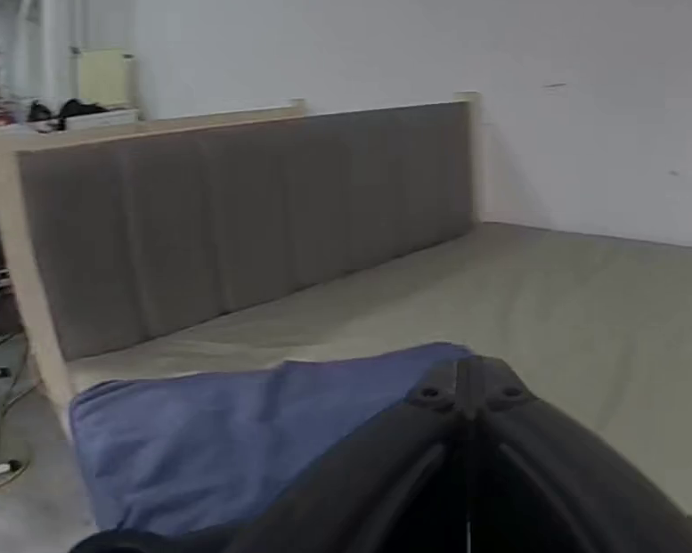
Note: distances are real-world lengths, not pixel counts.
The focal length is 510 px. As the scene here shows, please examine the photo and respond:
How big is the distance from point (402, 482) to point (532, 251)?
118.7 cm

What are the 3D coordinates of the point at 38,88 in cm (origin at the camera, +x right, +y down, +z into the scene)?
(-307.5, -156.7, 419.3)

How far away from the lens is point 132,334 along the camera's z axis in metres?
0.88

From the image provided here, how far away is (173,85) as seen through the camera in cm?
315.0

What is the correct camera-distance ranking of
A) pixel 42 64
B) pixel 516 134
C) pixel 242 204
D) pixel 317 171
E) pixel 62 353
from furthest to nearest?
pixel 42 64 → pixel 516 134 → pixel 317 171 → pixel 242 204 → pixel 62 353

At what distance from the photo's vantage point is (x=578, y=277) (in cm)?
98.9

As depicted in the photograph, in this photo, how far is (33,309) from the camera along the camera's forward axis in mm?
794

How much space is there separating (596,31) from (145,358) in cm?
123.4

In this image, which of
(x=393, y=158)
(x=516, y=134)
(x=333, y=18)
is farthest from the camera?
(x=333, y=18)

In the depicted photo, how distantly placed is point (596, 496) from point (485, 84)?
1454mm

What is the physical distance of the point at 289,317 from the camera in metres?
1.00

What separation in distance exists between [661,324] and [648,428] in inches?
11.33

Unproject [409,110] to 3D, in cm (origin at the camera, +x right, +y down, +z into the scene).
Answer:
(14.9, -40.4, 118.5)

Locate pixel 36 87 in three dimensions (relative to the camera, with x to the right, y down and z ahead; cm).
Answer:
(-315.4, -159.8, 425.0)

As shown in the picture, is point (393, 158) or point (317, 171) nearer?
point (317, 171)

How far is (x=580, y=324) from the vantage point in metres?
0.81

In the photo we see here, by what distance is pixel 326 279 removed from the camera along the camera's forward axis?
1.12m

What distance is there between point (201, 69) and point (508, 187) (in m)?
2.12

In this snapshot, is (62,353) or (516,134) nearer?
(62,353)

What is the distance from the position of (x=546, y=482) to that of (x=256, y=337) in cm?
88.8

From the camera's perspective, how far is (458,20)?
4.398ft

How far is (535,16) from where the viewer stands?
3.766 ft

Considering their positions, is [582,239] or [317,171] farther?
[582,239]
